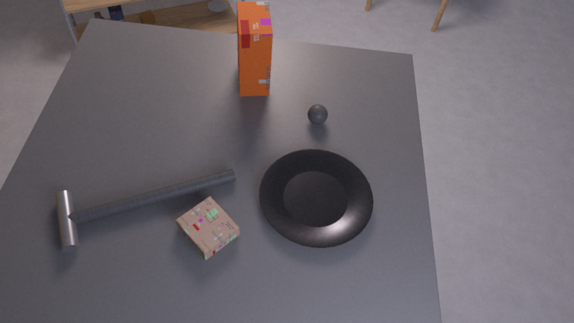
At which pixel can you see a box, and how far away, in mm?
(254, 47), 900 mm

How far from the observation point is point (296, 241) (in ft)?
2.623

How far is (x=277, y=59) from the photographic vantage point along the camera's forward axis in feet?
3.561

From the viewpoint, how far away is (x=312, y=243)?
2.631 feet

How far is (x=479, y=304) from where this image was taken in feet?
5.382

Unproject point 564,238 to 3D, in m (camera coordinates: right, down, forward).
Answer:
(1.100, 0.303, 1.822)

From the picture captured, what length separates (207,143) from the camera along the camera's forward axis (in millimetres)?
929

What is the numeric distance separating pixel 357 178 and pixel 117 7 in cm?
175.5

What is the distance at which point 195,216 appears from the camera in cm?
79.9

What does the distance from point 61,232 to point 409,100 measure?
29.59 inches

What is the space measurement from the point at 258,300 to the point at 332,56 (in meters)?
0.615

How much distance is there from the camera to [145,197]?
0.819m

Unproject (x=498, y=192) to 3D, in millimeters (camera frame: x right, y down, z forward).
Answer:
(887, 130, 1926)

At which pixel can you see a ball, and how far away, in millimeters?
(317, 114), 945 millimeters

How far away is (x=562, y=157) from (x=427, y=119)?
61.1 cm

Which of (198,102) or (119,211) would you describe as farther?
(198,102)

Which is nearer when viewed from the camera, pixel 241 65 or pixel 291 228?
pixel 291 228

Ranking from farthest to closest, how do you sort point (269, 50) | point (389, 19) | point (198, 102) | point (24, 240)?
1. point (389, 19)
2. point (198, 102)
3. point (269, 50)
4. point (24, 240)

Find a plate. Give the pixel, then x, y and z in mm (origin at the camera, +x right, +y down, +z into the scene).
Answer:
(316, 198), at (55, 69, 868)

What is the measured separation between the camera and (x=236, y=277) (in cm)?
77.1
